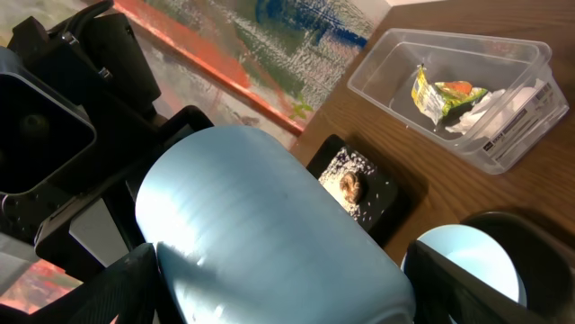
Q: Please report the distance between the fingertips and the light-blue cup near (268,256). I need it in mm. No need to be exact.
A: 17 millimeters
